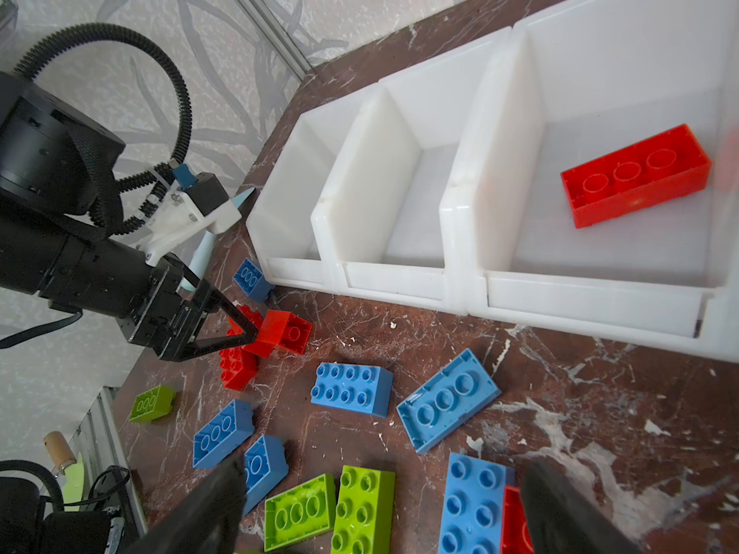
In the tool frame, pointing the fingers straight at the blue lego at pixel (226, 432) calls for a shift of 14.2 cm left and 16.4 cm down.
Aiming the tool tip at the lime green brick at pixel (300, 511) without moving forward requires 5.6 cm left and 15.9 cm down.
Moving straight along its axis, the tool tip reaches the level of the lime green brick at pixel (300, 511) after 8.5 cm.
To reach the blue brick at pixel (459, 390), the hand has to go right.
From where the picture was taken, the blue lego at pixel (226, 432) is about 30.8 cm away.
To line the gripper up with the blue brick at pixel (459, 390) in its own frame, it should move 5.4 cm right and 6.1 cm down.
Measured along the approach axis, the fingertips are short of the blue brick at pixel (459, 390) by 9.7 cm.
